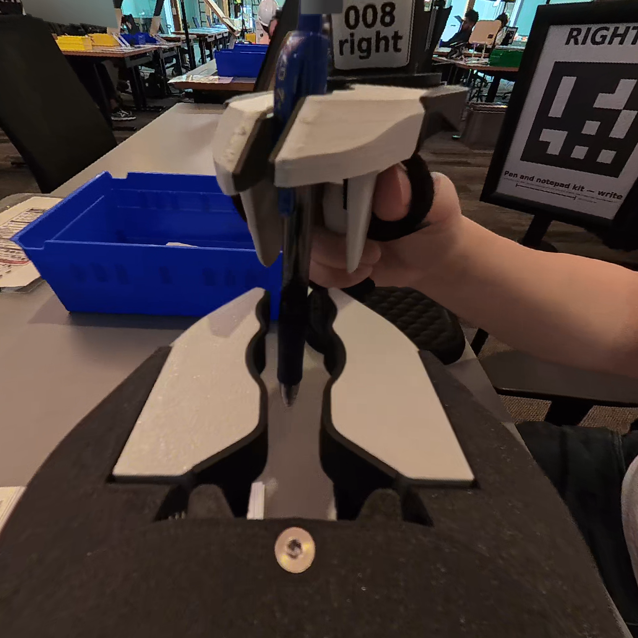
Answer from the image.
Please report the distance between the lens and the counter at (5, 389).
roughly 30 centimeters
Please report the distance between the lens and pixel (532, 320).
roughly 28 centimeters
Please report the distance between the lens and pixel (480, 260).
roughly 24 centimeters
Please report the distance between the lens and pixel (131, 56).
roughly 348 centimeters
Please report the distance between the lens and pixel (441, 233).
roughly 19 centimeters
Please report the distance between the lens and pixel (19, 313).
roughly 38 centimeters
